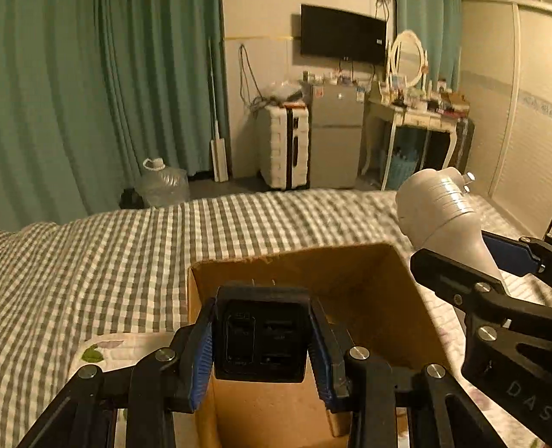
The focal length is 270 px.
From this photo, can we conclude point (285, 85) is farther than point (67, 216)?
Yes

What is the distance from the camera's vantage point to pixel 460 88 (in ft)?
6.151

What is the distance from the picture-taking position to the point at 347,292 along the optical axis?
0.319 meters

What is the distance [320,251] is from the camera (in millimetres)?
252

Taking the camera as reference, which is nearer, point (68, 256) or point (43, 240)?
point (68, 256)

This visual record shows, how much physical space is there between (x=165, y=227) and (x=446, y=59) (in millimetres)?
2756

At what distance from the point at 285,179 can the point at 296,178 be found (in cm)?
8.2

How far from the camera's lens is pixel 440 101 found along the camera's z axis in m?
1.757

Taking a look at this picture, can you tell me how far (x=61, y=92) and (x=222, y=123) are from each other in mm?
1251

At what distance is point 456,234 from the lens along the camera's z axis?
0.348 ft

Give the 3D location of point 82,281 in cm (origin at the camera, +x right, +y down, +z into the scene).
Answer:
(-28.1, 8.1, 30.4)

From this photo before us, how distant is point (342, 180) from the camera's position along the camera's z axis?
1.969 m

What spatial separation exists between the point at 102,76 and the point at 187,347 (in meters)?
2.181

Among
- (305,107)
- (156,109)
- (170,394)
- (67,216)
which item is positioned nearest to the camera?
(170,394)

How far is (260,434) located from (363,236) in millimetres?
330

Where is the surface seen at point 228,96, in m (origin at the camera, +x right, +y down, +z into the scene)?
(-0.350, -0.974, 1.827)

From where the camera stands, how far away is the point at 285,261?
0.812 feet

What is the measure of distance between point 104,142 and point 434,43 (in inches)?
112.84

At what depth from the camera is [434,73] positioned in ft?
5.930

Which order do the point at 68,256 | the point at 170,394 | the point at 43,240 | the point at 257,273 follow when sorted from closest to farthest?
1. the point at 170,394
2. the point at 257,273
3. the point at 68,256
4. the point at 43,240

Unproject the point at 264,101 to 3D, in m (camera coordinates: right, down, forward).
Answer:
(-0.076, -0.904, 1.800)

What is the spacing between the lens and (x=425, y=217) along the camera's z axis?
119 millimetres

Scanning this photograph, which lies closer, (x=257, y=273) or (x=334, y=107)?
(x=257, y=273)
